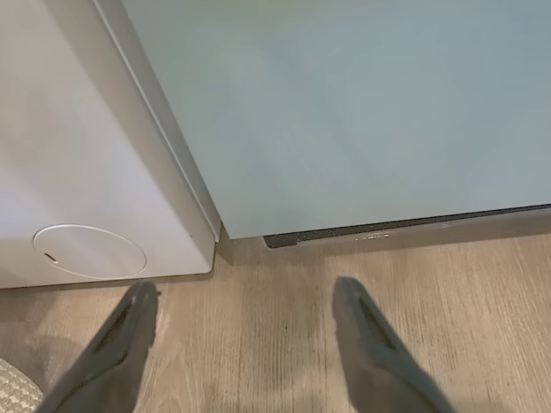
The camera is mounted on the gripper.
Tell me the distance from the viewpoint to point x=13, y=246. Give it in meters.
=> Point x=13, y=246 sits about 0.411 meters away.
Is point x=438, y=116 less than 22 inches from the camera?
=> yes
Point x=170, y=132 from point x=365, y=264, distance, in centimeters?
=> About 26.2 centimeters apart.
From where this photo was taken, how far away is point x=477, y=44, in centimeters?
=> 24.9 centimeters or so.
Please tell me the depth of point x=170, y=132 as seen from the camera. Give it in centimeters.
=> Roughly 30.5 centimeters.
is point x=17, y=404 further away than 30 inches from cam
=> no
